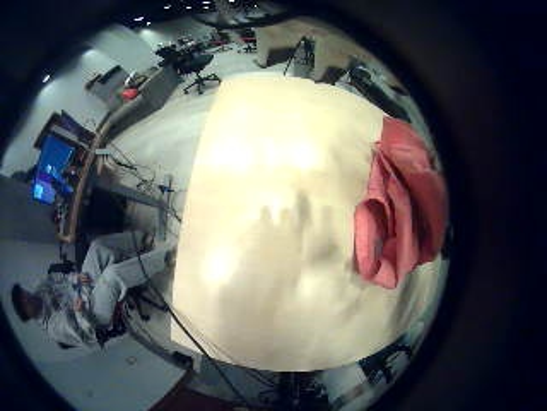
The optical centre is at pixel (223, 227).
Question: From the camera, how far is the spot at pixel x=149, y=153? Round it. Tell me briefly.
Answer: Approximately 148 cm.

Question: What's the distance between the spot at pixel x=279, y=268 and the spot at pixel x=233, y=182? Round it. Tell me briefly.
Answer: Estimated: 16 cm.

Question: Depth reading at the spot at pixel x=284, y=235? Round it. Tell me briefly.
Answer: I'd say 18 cm.

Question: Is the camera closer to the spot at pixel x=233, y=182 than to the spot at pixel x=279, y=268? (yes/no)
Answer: no

